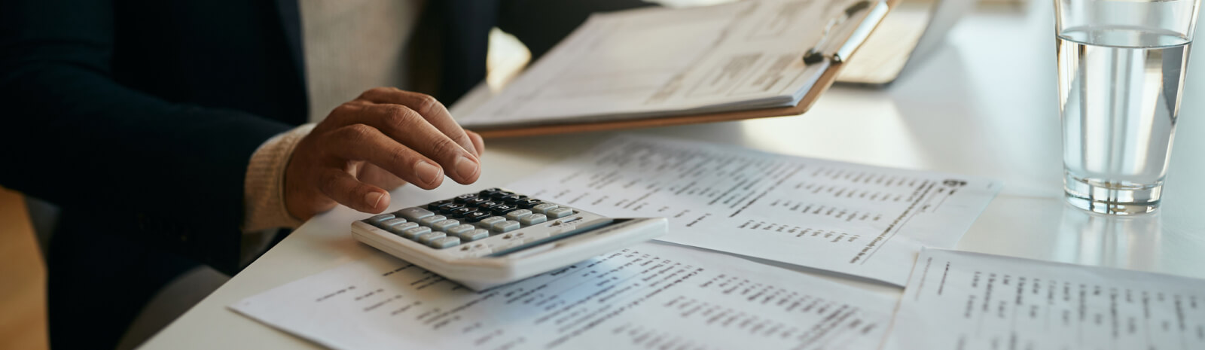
The direct distance between the cream knit sweater cuff at pixel (x=270, y=183) and the white calculator at pixel (x=499, y=237) works out to 21.8 cm.
Of the cream knit sweater cuff and the white calculator, the one farther from the camera is the cream knit sweater cuff.
Relative to the camera, pixel (x=68, y=10) is deeper than pixel (x=1121, y=212) by 25.1 cm.
Seen from the camera, the invoice document at pixel (x=773, y=201) lies at a depth of 58.8 cm.
Pixel (x=64, y=171) is farther from the camera than pixel (x=1100, y=114) by 19.1 cm.
